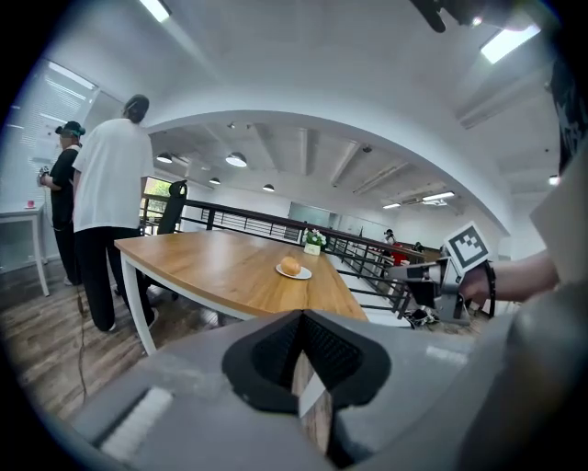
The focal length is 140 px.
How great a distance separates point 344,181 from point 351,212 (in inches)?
54.83

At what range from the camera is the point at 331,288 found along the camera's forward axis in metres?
0.507

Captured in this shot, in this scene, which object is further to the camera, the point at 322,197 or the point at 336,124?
the point at 322,197

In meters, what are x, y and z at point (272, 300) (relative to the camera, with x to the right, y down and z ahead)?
(-0.063, 0.170, 0.348)

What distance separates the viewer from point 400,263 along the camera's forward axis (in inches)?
72.25

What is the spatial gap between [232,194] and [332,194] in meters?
4.328

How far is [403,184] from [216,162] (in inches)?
303.46

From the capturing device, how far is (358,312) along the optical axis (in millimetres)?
364

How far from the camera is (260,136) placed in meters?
3.535

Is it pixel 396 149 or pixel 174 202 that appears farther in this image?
pixel 396 149

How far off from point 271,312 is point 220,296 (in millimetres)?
130

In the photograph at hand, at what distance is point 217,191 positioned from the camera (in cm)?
571.3

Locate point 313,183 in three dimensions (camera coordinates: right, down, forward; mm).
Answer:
(747, -2251, 5623)

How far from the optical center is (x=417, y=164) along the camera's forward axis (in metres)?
1.399

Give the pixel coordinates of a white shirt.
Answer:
(110,175)

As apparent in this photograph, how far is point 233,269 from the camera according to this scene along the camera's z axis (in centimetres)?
47.2

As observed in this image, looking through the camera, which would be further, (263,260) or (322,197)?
(322,197)

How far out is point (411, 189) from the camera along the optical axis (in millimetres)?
4253
